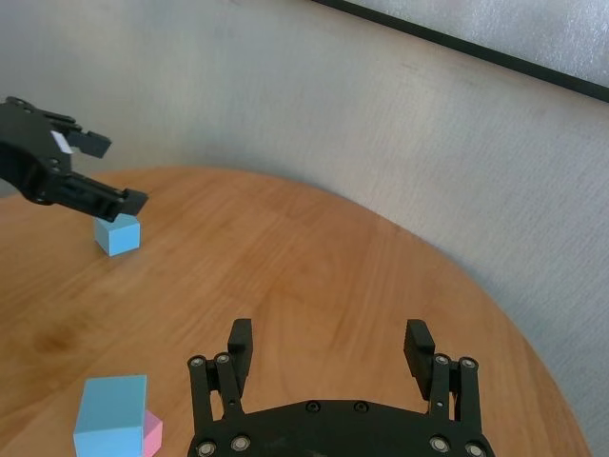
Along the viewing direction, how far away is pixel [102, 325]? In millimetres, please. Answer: 292
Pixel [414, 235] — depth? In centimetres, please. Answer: 54
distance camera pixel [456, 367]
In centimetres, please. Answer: 14
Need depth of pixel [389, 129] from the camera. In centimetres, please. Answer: 51
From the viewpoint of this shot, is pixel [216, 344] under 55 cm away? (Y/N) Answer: Y
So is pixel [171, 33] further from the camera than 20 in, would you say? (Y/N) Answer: Y
